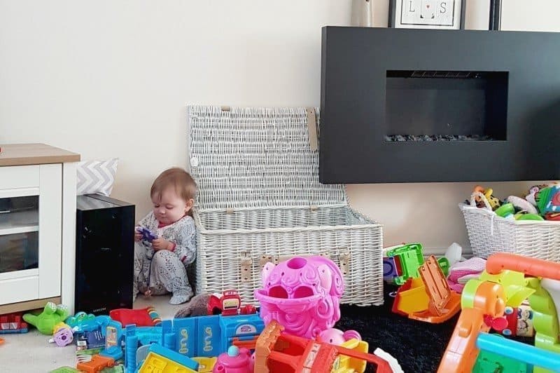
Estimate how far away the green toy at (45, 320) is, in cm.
209.0
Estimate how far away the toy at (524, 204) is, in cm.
279.9
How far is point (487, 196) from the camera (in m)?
2.84
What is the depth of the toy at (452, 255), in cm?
279.9
